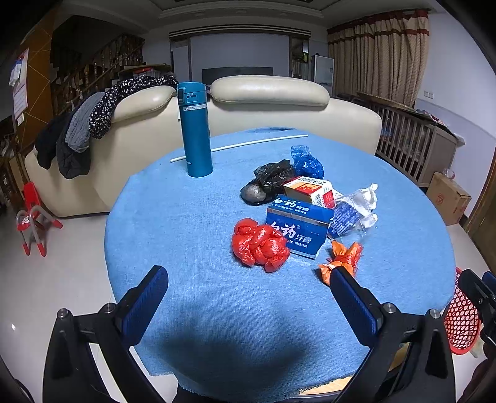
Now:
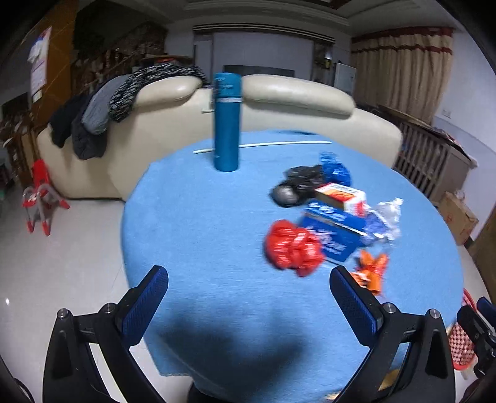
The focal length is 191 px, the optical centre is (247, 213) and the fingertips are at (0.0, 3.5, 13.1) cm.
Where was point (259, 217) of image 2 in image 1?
[229, 217]
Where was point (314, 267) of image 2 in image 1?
[280, 262]
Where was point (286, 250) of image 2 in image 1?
[248, 247]
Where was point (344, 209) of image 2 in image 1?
[311, 201]
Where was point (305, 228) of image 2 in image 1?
[269, 224]
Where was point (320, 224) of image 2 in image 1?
[284, 219]
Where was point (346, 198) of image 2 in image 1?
[313, 190]
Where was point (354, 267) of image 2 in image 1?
[327, 259]
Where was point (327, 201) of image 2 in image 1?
[295, 195]
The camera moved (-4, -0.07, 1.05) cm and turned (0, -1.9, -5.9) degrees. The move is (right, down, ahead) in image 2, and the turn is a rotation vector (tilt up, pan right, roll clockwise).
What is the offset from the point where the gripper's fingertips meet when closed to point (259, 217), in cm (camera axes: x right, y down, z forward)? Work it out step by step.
Match in image 1: (229, 217)
Lens distortion: small
Corrected for the turn = (229, 217) rotated by (0, 1.9, 5.9) degrees = (235, 215)
Shift in x = 235 - 259 = -24 px
Pixels from centre = 235 - 247 = -12 px
Depth = (focal length * move right - pixels from centre * move ahead) / shift = (191 * (-4) - (-12) * 1.05) / (-24) = (-764 - (-12.6)) / (-24) = -751.4 / (-24) = 31.3 cm
Right of the camera = (x - centre x) * depth / focal length = (259 - 247) * 31.3 / 191 = 2.0 cm
Down from the camera = (y - centre y) * depth / focal length = (217 - 213) * 31.3 / 191 = 0.7 cm
From the fingertips = (right, down, depth) - fingertips = (2.0, 0.7, 31.3) - (0.0, 3.5, 13.1) = (2.0, -2.8, 18.2) cm
Is that point where the fingertips would close? no
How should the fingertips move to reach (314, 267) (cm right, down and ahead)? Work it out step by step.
Match in image 1: (280, 262)
Lens distortion: too large to triangulate
Depth: about 21.3 cm
Right of the camera: about 8.1 cm
Down from the camera: about 6.5 cm
From the fingertips = (right, down, depth) - fingertips = (8.1, 6.5, 21.3) - (0.0, 3.5, 13.1) = (8.1, 3.0, 8.2) cm
Is that point where the fingertips would close? no
